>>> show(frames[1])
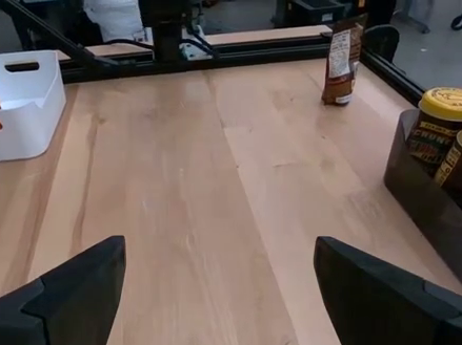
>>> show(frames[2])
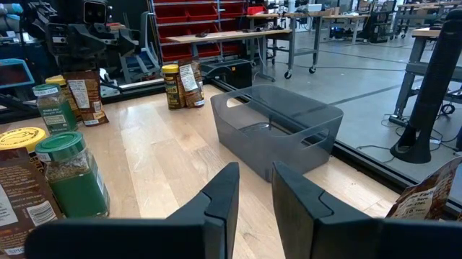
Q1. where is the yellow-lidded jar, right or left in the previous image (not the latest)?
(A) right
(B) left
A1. A

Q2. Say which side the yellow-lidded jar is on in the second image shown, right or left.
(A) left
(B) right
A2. A

